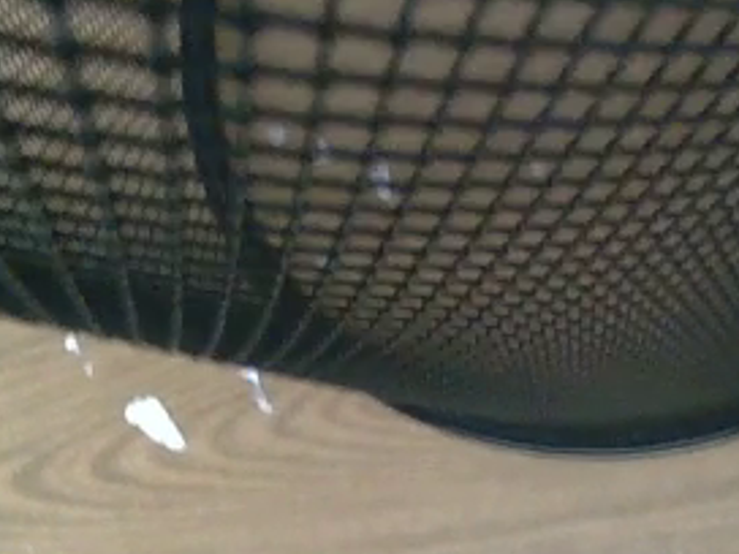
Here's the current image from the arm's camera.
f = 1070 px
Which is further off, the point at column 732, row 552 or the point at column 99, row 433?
The point at column 99, row 433 is more distant.

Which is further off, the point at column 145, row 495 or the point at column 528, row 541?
The point at column 145, row 495 is more distant.

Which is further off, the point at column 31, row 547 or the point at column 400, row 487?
The point at column 31, row 547 is more distant.

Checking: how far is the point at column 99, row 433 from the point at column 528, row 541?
Straight line: 0.134 m.

